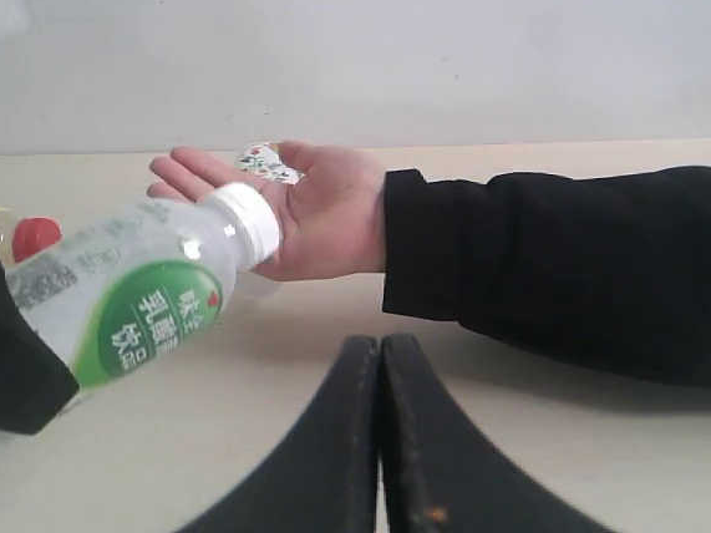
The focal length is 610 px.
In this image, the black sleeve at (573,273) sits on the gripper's right.
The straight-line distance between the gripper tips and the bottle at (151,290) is 12.7 centimetres.
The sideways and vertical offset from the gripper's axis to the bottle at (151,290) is 7.9 centimetres left and 3.0 centimetres down.
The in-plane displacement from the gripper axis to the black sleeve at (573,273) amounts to 10.5 centimetres right and 6.9 centimetres down.
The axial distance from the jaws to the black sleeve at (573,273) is 18.6 centimetres.
